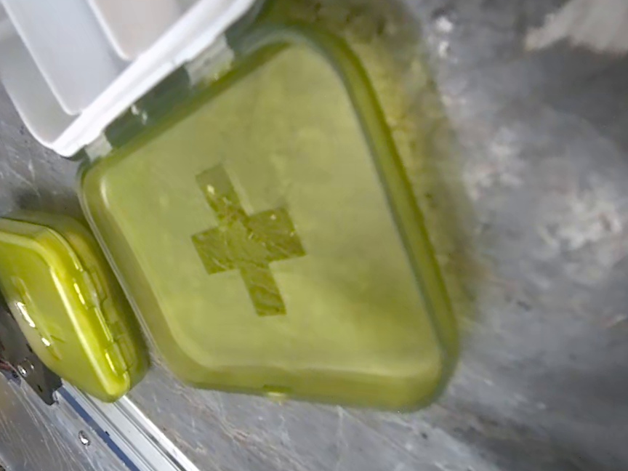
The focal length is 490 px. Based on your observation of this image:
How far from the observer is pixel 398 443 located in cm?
12.3

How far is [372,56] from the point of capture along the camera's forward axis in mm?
85

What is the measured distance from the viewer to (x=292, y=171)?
0.328ft

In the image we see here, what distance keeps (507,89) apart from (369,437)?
0.09 meters

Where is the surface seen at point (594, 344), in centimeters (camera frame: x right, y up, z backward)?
(4.4, -1.7, -8.6)

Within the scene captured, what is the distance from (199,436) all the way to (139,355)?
0.04m

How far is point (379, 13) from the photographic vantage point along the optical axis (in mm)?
82

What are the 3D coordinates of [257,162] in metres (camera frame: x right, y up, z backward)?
(-0.013, 0.014, -0.104)

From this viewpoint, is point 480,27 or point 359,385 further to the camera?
point 359,385

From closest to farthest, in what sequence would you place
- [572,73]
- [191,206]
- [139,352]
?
[572,73] → [191,206] → [139,352]

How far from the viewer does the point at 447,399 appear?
108 mm

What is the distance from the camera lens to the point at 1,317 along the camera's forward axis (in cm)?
26.2

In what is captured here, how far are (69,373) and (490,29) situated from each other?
18.9 cm

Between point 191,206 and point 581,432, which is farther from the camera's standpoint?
point 191,206

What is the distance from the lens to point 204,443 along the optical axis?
0.19 m

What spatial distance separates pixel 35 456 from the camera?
0.45 metres

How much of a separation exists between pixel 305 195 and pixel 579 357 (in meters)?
0.05

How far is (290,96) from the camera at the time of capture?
92mm

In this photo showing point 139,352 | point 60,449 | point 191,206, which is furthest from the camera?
point 60,449

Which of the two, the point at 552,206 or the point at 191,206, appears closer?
the point at 552,206

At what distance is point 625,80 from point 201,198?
0.08m

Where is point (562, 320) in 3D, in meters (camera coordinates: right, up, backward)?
(0.040, -0.014, -0.087)

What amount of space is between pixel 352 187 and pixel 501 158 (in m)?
0.03
